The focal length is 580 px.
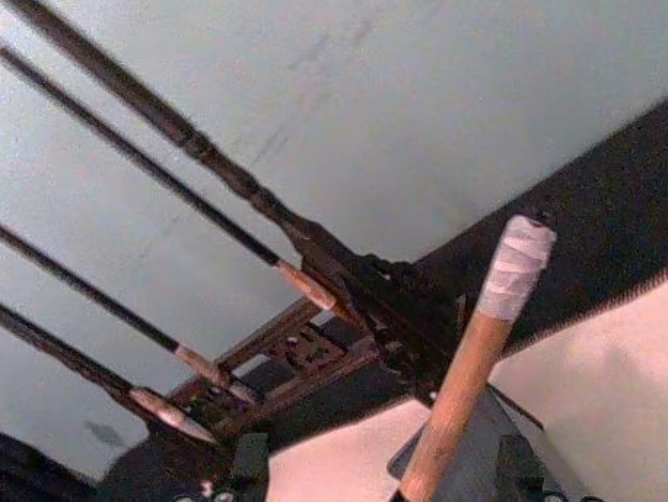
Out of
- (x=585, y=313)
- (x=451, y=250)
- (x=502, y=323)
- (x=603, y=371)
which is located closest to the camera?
(x=502, y=323)

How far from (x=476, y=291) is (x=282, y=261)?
0.514ft

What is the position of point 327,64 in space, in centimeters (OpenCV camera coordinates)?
(-0.4, -12.9, 40.3)

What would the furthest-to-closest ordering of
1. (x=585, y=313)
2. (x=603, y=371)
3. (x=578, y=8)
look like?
(x=578, y=8) > (x=585, y=313) > (x=603, y=371)

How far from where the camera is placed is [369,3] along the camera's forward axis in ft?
1.207

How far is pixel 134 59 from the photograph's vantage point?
0.436 metres

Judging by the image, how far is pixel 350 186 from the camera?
1.534 feet

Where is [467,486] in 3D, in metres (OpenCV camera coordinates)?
(0.053, 0.093, 0.221)

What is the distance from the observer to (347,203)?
480 mm

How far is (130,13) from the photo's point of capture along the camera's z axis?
0.413 meters

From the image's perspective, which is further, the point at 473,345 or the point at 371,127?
the point at 371,127

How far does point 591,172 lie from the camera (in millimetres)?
367

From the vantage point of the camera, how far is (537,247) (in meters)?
0.170

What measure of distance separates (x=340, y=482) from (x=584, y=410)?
0.182 m

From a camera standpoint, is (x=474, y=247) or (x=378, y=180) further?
(x=378, y=180)

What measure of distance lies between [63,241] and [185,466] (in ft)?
0.926

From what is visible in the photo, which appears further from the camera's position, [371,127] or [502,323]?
[371,127]

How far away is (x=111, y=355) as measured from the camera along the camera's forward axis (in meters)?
0.733

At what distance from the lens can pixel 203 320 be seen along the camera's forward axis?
63.7cm

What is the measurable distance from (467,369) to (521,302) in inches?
1.20

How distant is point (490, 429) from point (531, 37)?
0.823 feet

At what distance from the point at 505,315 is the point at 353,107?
0.896ft

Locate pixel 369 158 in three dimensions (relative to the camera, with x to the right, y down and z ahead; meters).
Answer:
(0.028, -0.071, 0.445)
